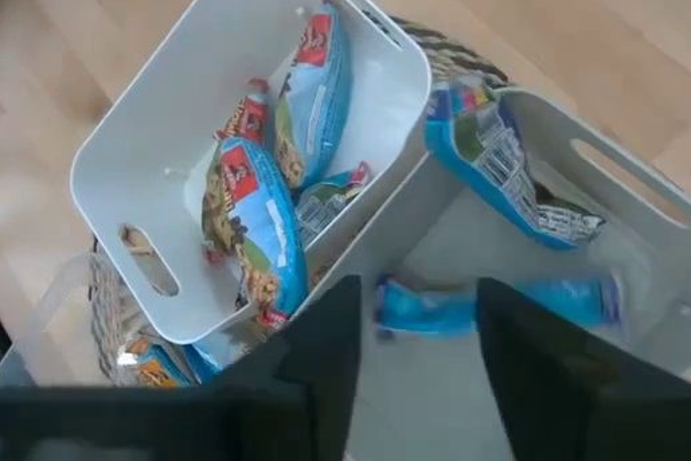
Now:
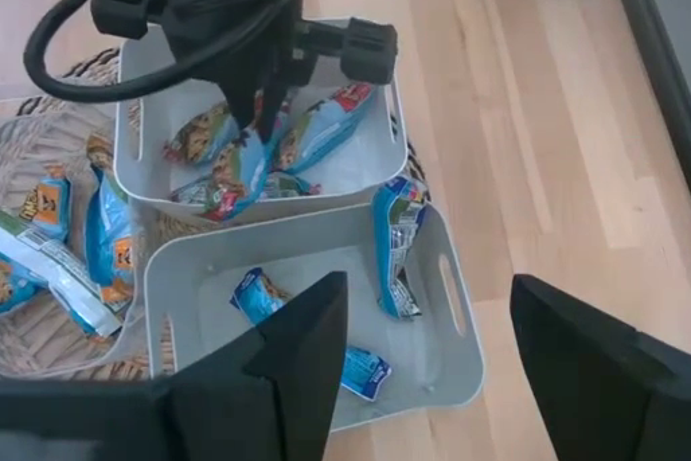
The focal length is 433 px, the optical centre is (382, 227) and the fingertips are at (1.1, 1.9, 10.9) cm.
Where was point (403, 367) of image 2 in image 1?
[628, 284]
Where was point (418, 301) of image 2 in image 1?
[591, 209]
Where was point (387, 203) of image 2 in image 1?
[446, 139]
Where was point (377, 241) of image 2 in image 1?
[473, 188]
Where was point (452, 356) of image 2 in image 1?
[687, 255]
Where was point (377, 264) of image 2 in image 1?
[497, 210]
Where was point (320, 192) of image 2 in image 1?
[369, 172]
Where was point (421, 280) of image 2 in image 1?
[573, 184]
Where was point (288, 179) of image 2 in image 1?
[321, 188]
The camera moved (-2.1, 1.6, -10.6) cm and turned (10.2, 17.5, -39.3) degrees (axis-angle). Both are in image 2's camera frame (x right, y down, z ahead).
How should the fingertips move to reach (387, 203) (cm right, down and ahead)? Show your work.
Match in image 1: (446, 139)
Lens distortion: small
With the camera's turn undone = (446, 139) rotated by (-10.2, -17.5, 39.3) degrees = (338, 228)
Shift in x = 338 - 387 = -49 px
Pixels from centre = 338 - 382 = -44 px
Depth = (focal length * move right - pixels from centre * move ahead) / shift = (433 * (-2.1) - (-44) * (-10.6)) / (-49) = (-909.3 - 466.4) / (-49) = -1375.7 / (-49) = 28.1 cm
Right of the camera = (x - centre x) * depth / focal length = (387 - 382) * 28.1 / 433 = 0.3 cm
Down from the camera = (y - centre y) * depth / focal length = (203 - 227) * 28.1 / 433 = -1.6 cm
From the fingertips = (right, down, depth) - fingertips = (0.3, -1.6, 28.1) - (1.1, 1.9, 10.9) = (-0.8, -3.5, 17.2) cm
Between the fingers? no
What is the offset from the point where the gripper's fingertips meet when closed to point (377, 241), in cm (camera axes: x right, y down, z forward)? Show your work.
Match in image 1: (473, 188)
Lens distortion: small
With the camera's turn undone = (473, 188) rotated by (-10.2, -17.5, 39.3) degrees = (328, 282)
Shift in x = 328 - 377 = -49 px
Pixels from centre = 328 - 382 = -54 px
Depth = (focal length * move right - pixels from centre * move ahead) / shift = (433 * (-2.1) - (-54) * (-10.6)) / (-49) = (-909.3 - 572.4) / (-49) = -1481.7 / (-49) = 30.2 cm
Right of the camera = (x - centre x) * depth / focal length = (377 - 382) * 30.2 / 433 = -0.3 cm
Down from the camera = (y - centre y) * depth / focal length = (241 - 227) * 30.2 / 433 = 1.0 cm
From the fingertips = (right, down, depth) - fingertips = (-0.3, 1.0, 30.2) - (1.1, 1.9, 10.9) = (-1.4, -0.9, 19.3) cm
Between the fingers? no
